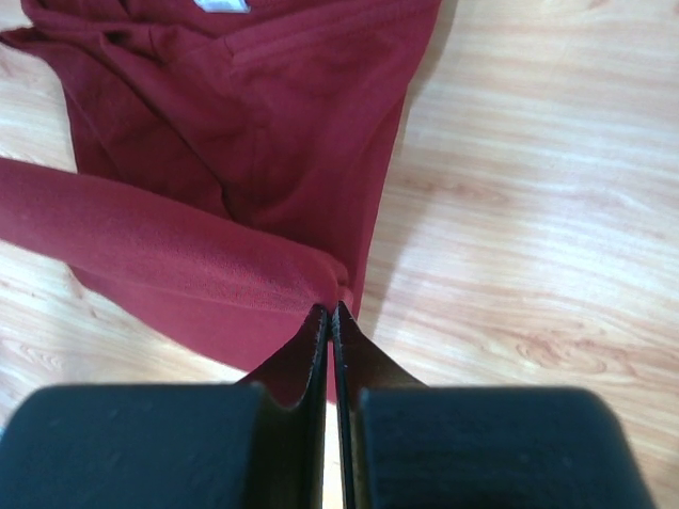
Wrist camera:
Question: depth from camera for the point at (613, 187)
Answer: About 7.6 inches

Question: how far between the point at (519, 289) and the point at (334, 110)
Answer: About 5.5 inches

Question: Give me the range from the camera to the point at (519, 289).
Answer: About 9.0 inches

